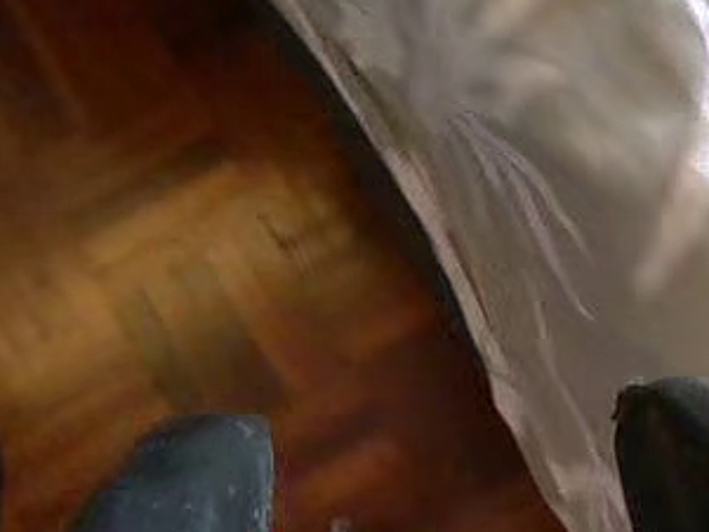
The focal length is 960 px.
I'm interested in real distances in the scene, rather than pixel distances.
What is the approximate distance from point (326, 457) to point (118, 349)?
0.17 m

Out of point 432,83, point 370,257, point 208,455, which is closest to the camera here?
point 208,455

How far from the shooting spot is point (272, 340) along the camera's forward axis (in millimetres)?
688

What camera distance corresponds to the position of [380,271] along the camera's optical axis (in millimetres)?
688

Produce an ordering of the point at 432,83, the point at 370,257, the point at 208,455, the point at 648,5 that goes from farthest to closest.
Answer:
the point at 370,257, the point at 432,83, the point at 648,5, the point at 208,455

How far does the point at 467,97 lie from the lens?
0.30 meters

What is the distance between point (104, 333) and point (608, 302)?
0.48 meters

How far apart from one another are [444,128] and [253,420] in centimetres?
25.0

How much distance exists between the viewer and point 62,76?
2.448 ft

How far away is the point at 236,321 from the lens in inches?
27.26

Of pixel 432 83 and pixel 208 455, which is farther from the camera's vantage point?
pixel 432 83

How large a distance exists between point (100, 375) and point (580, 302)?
47.0cm

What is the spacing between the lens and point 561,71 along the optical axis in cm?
27.4

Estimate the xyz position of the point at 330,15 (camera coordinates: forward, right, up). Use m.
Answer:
(0.385, -0.009, 0.098)

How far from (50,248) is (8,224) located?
3.7cm

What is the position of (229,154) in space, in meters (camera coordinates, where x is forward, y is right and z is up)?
(0.717, -0.092, 0.080)

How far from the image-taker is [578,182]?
282 millimetres

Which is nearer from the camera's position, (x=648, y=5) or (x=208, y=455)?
(x=208, y=455)

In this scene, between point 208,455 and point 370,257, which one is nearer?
point 208,455

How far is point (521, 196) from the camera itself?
0.31 m

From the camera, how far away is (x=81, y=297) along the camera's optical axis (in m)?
0.71

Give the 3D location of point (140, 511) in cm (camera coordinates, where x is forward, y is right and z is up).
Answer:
(7.1, -1.6, -1.9)

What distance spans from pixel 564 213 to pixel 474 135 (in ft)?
0.14
